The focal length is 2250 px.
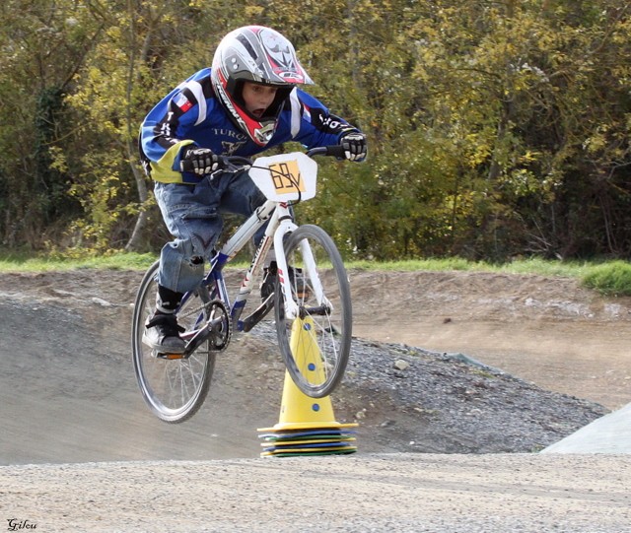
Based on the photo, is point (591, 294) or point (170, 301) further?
point (591, 294)

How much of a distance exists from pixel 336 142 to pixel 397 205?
24432mm

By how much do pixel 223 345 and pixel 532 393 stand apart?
8045 mm

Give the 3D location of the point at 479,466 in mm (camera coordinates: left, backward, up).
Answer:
(-915, -12558, -1116)

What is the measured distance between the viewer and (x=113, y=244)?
166 ft

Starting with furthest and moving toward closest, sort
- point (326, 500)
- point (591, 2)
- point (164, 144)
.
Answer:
1. point (591, 2)
2. point (164, 144)
3. point (326, 500)

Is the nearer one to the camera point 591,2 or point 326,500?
point 326,500

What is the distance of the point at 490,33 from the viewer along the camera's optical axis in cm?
3800

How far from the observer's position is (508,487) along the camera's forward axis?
36.4 ft

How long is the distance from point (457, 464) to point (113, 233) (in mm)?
38918

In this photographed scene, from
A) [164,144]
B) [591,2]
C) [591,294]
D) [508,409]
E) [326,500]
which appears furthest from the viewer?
[591,2]

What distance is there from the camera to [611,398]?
23404 millimetres

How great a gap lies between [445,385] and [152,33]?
22460 mm

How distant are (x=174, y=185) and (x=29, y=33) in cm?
3876

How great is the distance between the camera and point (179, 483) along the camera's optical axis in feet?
34.7

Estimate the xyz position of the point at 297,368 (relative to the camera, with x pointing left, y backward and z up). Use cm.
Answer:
(10, -1283, -58)

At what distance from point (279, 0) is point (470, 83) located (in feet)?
11.8

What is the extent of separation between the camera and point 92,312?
21.4 m

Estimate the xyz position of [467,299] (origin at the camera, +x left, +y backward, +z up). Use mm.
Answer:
(-1924, -28448, -423)

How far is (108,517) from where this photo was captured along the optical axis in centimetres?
898

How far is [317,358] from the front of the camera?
12879 mm

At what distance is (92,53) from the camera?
1824 inches

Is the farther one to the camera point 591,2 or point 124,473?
point 591,2
